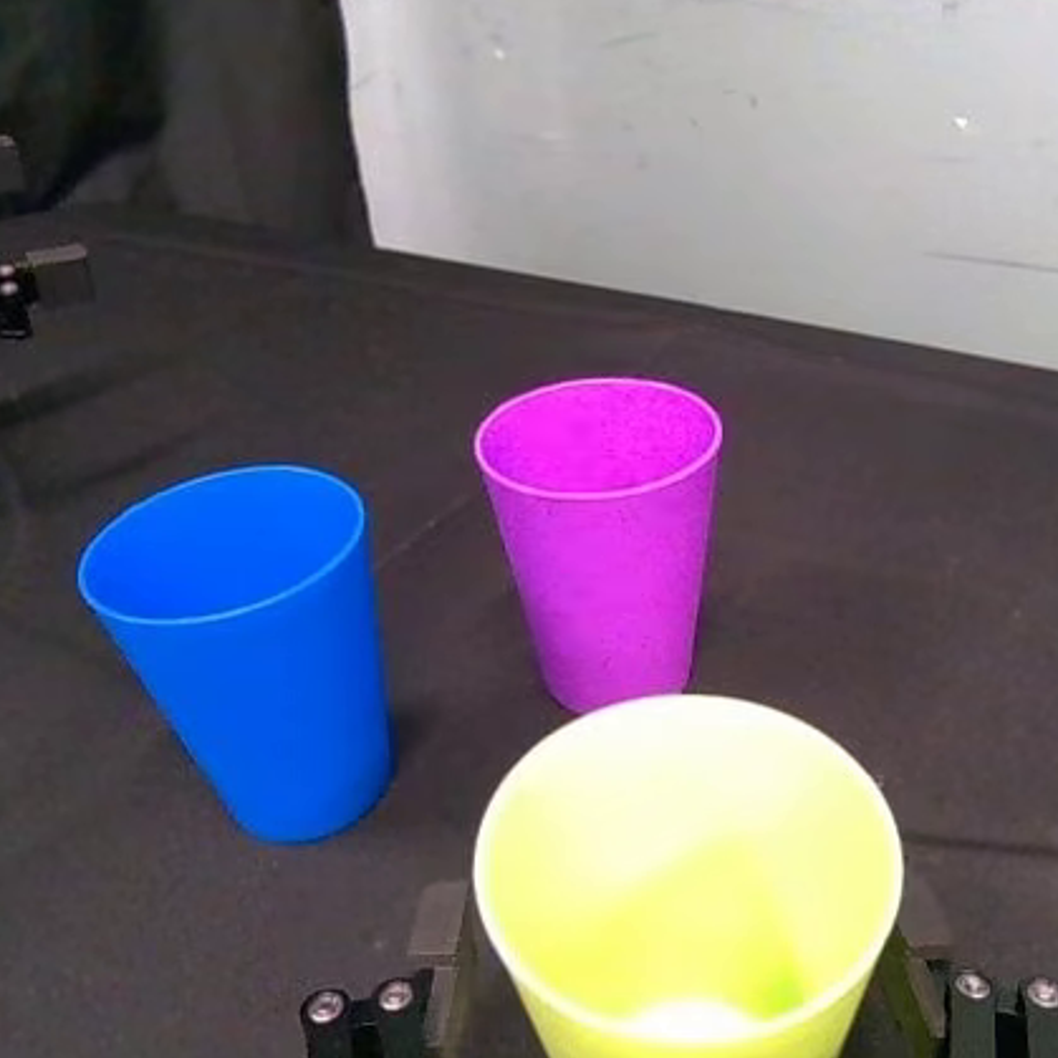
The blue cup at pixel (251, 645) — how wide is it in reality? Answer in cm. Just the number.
5.7

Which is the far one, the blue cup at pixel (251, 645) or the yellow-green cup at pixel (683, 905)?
blue cup

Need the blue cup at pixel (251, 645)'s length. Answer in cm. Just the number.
9.4

